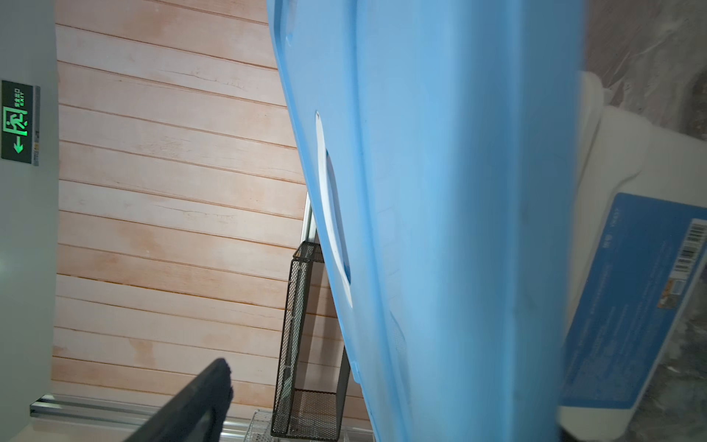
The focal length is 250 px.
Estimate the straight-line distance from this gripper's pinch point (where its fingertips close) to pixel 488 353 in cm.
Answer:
5.1

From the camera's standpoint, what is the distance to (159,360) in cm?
59.1

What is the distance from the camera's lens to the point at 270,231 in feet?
1.853

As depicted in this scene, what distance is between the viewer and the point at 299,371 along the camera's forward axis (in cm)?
61.4

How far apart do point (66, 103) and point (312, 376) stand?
0.779 meters

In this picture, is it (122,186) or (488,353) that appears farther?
(122,186)

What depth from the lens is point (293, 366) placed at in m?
0.459

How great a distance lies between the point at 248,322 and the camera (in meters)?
0.591

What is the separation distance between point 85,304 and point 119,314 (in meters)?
0.077

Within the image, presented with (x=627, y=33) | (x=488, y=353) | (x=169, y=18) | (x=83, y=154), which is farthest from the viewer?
(x=83, y=154)

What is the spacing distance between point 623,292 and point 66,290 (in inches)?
37.18

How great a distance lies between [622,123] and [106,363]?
37.19 inches

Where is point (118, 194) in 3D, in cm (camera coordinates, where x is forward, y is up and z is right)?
(54.5, 7.0, -50.3)

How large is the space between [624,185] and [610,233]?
0.034 m

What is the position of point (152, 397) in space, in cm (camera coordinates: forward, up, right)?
(59.9, -38.4, -47.0)

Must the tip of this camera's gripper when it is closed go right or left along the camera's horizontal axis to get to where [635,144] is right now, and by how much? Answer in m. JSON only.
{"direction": "right", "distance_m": 0.208}

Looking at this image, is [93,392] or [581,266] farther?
[93,392]

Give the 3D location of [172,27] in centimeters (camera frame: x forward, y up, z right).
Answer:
(49.7, 37.7, -34.9)

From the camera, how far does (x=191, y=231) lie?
0.561 metres

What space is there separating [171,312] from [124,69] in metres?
0.498

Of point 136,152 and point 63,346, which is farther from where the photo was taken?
point 63,346

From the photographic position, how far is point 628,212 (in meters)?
0.186

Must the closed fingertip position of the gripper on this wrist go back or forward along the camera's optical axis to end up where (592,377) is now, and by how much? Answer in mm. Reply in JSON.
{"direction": "forward", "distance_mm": 124}

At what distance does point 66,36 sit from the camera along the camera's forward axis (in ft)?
1.635

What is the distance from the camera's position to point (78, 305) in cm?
57.1

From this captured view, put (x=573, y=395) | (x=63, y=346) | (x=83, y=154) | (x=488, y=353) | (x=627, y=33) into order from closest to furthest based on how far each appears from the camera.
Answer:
(x=488, y=353) < (x=573, y=395) < (x=627, y=33) < (x=83, y=154) < (x=63, y=346)

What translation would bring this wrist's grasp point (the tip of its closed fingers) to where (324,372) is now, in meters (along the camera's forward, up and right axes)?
(0.521, -0.285, -0.052)
